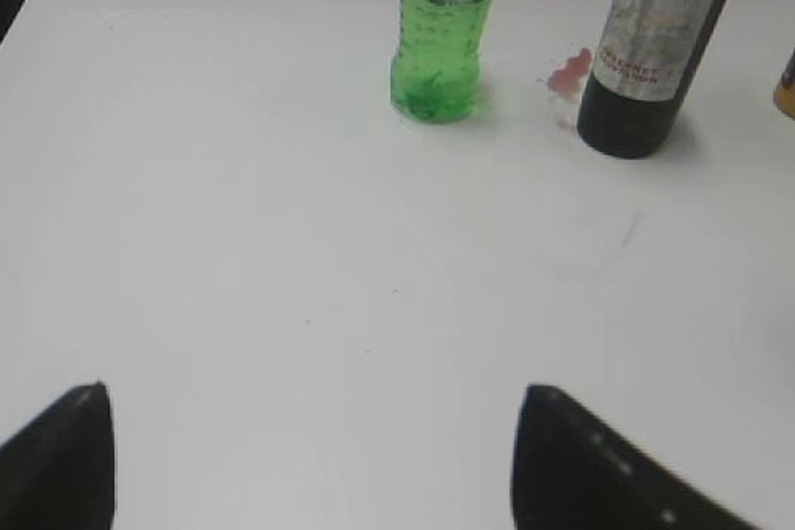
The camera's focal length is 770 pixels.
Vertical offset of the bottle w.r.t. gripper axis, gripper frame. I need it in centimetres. Up: 3.2 cm
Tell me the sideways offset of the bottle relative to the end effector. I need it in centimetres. Right: 19.3 cm
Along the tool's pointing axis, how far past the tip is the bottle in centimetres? Around 33.9 cm
